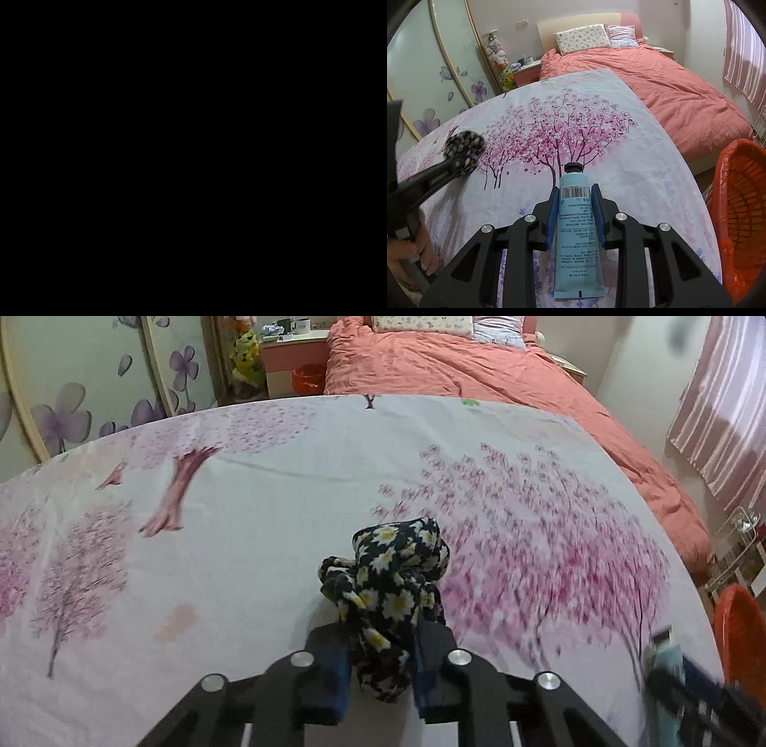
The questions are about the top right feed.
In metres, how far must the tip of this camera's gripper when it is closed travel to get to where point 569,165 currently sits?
0.03

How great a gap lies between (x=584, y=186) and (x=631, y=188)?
0.155 ft

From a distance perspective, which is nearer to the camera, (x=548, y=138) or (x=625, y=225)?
(x=625, y=225)

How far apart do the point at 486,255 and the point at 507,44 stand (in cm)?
239.1

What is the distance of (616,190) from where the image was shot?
129 millimetres

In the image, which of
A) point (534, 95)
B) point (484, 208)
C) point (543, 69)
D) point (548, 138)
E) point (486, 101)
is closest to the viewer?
point (484, 208)

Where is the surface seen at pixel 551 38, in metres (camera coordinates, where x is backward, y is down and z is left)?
(-1.505, -1.580, 0.347)

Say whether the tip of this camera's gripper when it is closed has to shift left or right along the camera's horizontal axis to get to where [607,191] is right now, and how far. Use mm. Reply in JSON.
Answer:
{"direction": "right", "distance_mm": 27}

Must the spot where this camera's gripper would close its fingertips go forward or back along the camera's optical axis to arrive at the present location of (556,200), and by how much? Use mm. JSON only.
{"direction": "back", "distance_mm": 23}

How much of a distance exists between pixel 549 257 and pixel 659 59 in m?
1.72

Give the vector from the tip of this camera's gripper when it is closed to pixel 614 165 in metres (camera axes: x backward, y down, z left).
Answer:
(-0.017, -0.025, -0.038)

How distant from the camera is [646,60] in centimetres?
111.3

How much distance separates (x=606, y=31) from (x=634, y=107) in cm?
206.0

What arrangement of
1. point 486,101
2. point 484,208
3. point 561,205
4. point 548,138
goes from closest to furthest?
point 561,205, point 484,208, point 548,138, point 486,101

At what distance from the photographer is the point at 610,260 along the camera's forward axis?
0.298 ft

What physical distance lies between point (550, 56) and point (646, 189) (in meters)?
1.86

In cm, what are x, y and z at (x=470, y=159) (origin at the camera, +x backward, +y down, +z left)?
(-16.5, 0.8, 14.8)

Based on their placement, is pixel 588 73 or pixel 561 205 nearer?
pixel 561 205

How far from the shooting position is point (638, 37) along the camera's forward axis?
1527 millimetres

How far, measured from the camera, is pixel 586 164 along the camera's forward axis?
153 mm

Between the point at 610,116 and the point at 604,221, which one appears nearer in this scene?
the point at 604,221

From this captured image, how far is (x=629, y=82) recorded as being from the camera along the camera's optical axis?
2.653 feet

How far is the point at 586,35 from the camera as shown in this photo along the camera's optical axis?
142.5 centimetres

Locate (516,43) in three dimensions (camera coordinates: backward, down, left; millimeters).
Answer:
(-1523, -1596, 877)

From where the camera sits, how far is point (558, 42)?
1454mm

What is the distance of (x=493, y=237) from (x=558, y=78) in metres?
0.35

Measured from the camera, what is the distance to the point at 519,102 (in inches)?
11.02
